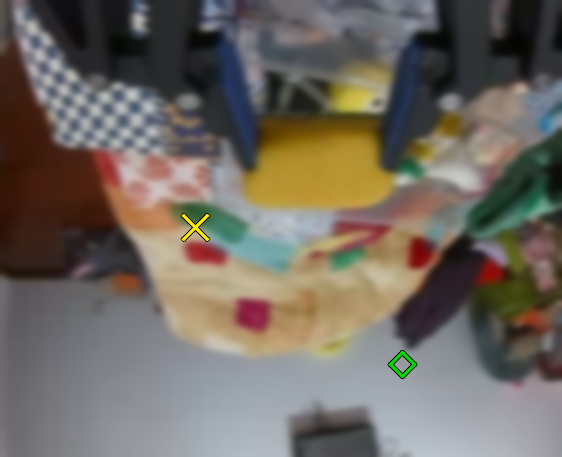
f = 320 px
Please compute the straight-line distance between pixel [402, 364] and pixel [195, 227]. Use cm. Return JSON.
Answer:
{"estimate_cm": 145.4}
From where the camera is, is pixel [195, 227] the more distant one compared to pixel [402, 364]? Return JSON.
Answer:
{"estimate": false}
